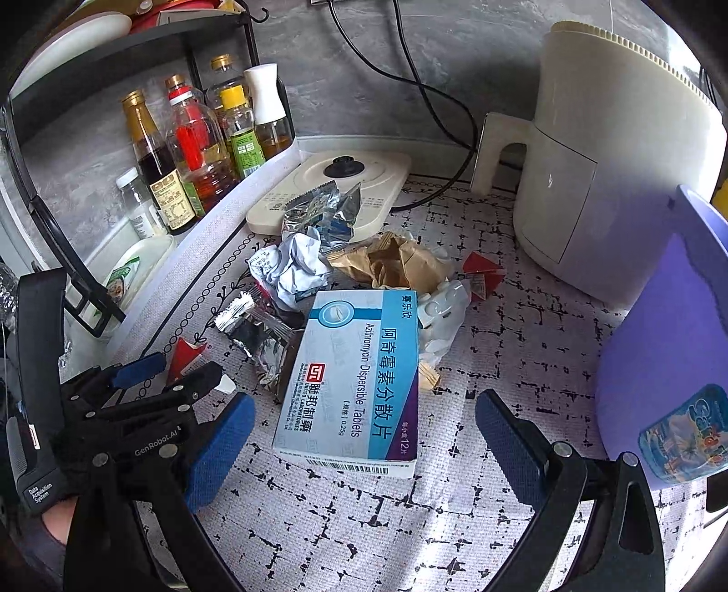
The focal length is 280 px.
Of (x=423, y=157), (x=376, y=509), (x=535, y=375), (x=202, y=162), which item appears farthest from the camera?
(x=423, y=157)

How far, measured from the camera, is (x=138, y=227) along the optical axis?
1.058ft

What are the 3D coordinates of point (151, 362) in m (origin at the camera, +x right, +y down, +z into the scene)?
(-0.182, 0.043, 0.186)

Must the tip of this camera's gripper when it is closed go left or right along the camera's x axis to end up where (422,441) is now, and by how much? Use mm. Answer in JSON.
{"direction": "right", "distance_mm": 37}

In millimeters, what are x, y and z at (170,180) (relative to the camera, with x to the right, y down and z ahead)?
(-280, -190, 300)

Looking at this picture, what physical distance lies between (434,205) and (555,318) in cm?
20.3

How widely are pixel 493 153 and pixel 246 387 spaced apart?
342mm

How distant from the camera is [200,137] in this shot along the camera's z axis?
269 mm

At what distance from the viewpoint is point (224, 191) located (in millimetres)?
340

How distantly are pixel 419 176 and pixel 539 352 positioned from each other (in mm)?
311

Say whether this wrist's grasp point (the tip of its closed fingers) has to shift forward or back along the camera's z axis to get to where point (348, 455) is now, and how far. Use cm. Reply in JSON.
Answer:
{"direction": "back", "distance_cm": 2.5}

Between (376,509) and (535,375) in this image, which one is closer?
(376,509)

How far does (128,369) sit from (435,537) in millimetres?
253

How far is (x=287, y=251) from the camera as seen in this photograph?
8.01 inches

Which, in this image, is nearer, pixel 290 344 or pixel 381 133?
pixel 290 344

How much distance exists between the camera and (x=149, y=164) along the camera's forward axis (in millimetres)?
266

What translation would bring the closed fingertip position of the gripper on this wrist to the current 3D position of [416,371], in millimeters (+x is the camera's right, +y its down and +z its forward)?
(24, -8, 1)

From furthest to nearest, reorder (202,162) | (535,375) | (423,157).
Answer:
(423,157) → (202,162) → (535,375)

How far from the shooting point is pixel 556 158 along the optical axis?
0.546 ft

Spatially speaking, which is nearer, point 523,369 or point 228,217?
point 523,369

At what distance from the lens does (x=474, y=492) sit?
0.141 m

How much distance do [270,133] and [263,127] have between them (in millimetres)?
16

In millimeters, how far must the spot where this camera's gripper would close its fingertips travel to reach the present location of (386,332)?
34

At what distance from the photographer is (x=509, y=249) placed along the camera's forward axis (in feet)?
0.887

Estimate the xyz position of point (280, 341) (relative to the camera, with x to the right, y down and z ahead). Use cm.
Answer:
(-6.0, 2.1, 19.6)

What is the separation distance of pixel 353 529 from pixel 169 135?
0.464 metres

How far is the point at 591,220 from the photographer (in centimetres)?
16.7
